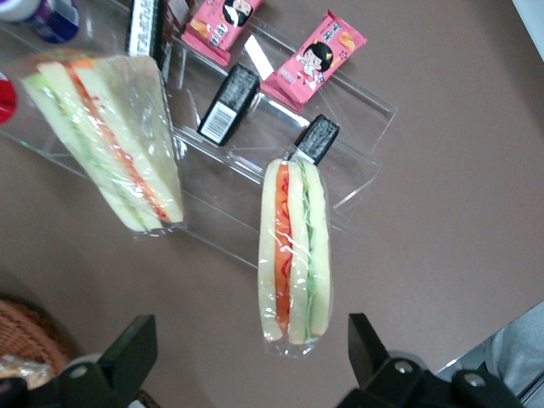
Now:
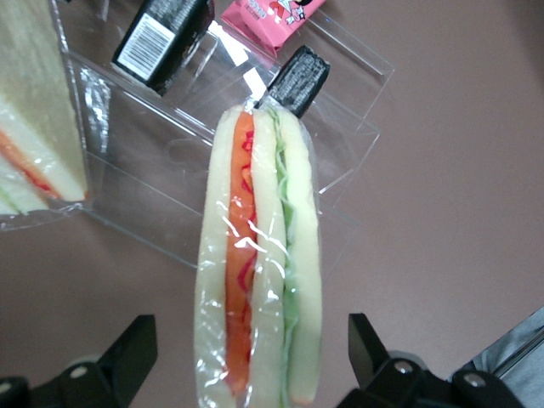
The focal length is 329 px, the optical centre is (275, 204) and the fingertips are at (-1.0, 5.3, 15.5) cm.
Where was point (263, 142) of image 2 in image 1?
[295, 185]
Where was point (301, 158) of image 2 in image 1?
[319, 196]
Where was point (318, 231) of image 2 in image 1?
[328, 242]
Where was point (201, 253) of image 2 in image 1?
[259, 255]
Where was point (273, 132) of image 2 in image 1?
[301, 178]
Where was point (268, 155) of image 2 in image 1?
[298, 194]
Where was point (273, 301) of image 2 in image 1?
[302, 282]
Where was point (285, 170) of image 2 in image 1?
[308, 204]
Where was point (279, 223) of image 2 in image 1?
[305, 237]
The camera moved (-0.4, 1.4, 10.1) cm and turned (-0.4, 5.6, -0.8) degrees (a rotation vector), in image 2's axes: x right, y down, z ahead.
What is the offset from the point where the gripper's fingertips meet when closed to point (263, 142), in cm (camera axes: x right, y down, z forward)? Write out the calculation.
Same point in image 1: (295, 185)
Lens distortion: small
With the camera's turn undone = (295, 185) rotated by (0.4, -5.6, 0.8) degrees = (263, 183)
Disparity in y = 183 - 142 = 41 px
Pixels from centre = 183 - 204 = -21 px
Depth = (focal length * move down - pixels from centre * move ahead) / disparity = (329 * 1.4 - (-21) * 10.1) / 41 = (460.6 - (-212.1)) / 41 = 672.7 / 41 = 16.4 cm
Right of the camera = (x - centre x) * depth / focal length = (263 - 275) * 16.4 / 329 = -0.6 cm
Down from the camera = (y - centre y) * depth / focal length = (142 - 204) * 16.4 / 329 = -3.1 cm
From the fingertips = (right, down, depth) - fingertips = (-0.6, -3.1, 16.4) - (-1.0, 5.3, 15.5) = (0.4, -8.4, 0.9) cm
Would the fingertips close on that exact spot? no
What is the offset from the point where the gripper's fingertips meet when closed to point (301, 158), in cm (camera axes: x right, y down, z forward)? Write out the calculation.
Same point in image 1: (319, 196)
Lens distortion: small
With the camera's turn undone = (319, 196) rotated by (0.4, -5.6, 0.8) degrees = (287, 194)
Disparity in y = 194 - 158 = 36 px
Pixels from centre = 194 - 204 = -10 px
Depth = (focal length * move down - pixels from centre * move ahead) / disparity = (329 * 1.4 - (-10) * 10.1) / 36 = (460.6 - (-101)) / 36 = 561.6 / 36 = 15.6 cm
Right of the camera = (x - centre x) * depth / focal length = (301 - 275) * 15.6 / 329 = 1.2 cm
Down from the camera = (y - centre y) * depth / focal length = (158 - 204) * 15.6 / 329 = -2.2 cm
From the fingertips = (right, down, depth) - fingertips = (1.2, -2.2, 15.6) - (-1.0, 5.3, 15.5) = (2.2, -7.5, 0.1) cm
Would the fingertips close on that exact spot? no
